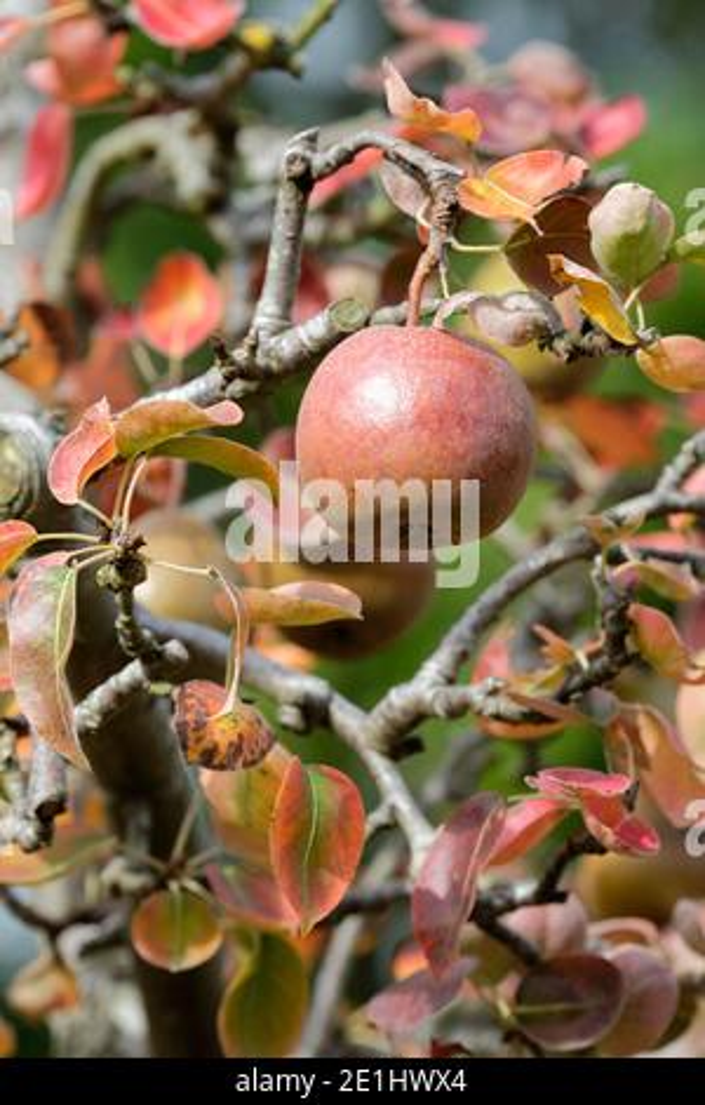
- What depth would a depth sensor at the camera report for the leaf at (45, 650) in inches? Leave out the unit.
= 36.3
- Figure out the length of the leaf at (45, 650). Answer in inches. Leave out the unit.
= 2.2
